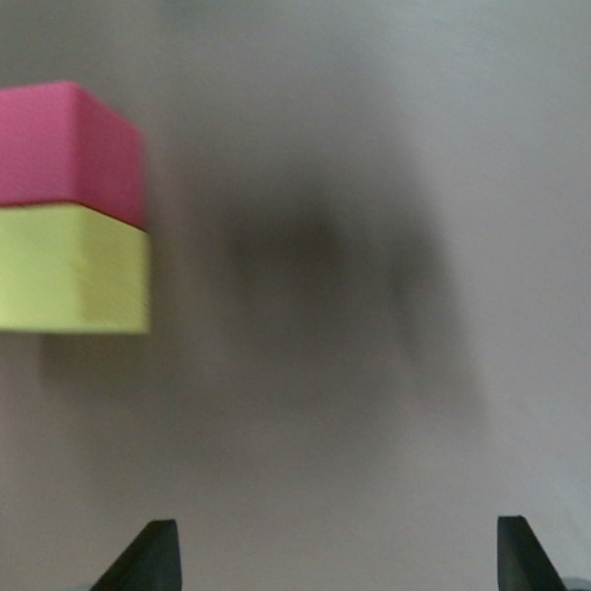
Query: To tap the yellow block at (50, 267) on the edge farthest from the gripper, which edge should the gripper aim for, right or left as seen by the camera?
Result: left
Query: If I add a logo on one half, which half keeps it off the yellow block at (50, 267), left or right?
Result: right
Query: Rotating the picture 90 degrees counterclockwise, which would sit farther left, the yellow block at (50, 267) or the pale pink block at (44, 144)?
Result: the pale pink block
